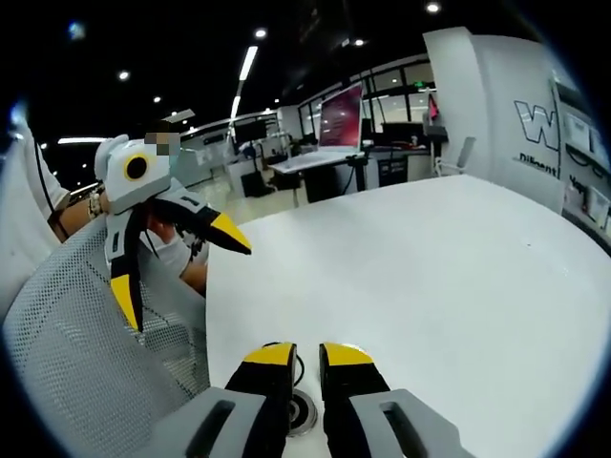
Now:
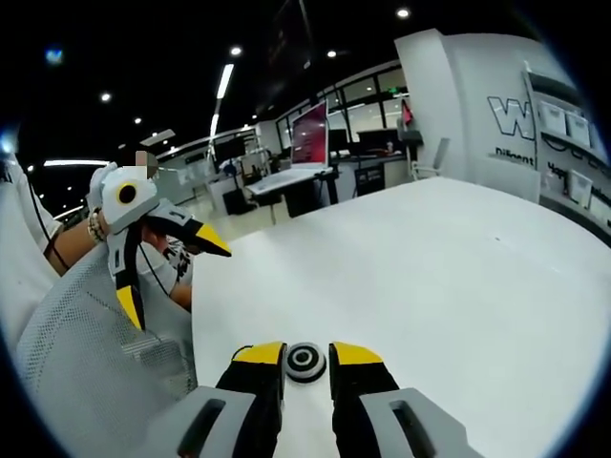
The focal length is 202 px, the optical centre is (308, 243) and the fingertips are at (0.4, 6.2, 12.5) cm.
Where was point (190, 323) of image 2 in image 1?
[203, 310]
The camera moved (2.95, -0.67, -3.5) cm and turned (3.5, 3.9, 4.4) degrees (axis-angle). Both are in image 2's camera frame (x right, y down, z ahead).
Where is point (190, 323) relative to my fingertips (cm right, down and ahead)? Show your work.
In image 1: (203, 310)
Lens distortion: too large to triangulate
Depth by eye ≈ 26.6 cm
Right of the camera ≈ -18.9 cm
Down from the camera ≈ 12.9 cm
Offset = (right, down, depth) - fingertips = (-18.9, 12.9, 26.6) - (0.4, 6.2, 12.5) = (-19.3, 6.7, 14.1) cm
Would closing now pinch that exact spot? no
